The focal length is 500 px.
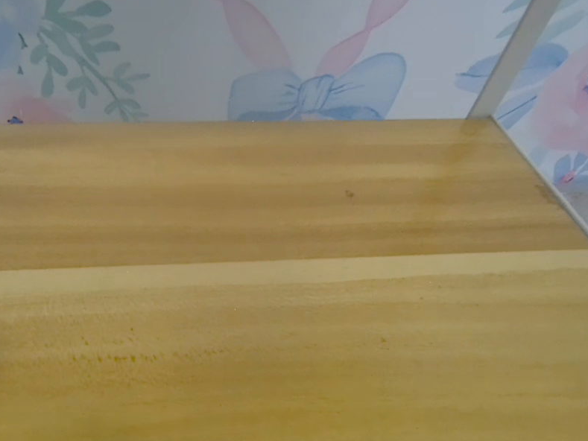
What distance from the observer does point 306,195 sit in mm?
203

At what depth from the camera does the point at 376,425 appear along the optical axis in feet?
0.469

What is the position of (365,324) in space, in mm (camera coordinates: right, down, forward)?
(21, 31, 167)

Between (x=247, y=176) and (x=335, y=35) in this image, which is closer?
(x=247, y=176)

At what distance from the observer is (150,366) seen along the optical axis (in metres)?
0.136

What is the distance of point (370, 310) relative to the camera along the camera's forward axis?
0.171 meters

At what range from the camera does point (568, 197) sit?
0.544 metres

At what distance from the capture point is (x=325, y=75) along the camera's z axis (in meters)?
0.432

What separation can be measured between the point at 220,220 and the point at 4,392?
93 millimetres

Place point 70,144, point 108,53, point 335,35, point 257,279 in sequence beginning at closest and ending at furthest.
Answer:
point 257,279, point 70,144, point 108,53, point 335,35

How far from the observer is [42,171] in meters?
0.178

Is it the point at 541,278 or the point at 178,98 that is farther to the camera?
the point at 178,98

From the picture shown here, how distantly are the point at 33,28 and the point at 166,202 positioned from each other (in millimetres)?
227

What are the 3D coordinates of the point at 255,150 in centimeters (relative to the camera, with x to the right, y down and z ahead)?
(-1.8, -2.7, 21.6)

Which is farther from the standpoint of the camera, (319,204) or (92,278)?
(319,204)

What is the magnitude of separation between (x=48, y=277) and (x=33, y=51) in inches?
9.83

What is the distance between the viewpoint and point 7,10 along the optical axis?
0.315 m

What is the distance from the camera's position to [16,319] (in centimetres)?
13.4

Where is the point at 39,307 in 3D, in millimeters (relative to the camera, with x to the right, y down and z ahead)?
(-77, 24, 139)

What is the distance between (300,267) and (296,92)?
11.01 inches

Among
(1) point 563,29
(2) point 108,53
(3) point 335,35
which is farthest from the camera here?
(1) point 563,29

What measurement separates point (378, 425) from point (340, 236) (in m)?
0.068

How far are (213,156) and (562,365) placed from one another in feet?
0.442
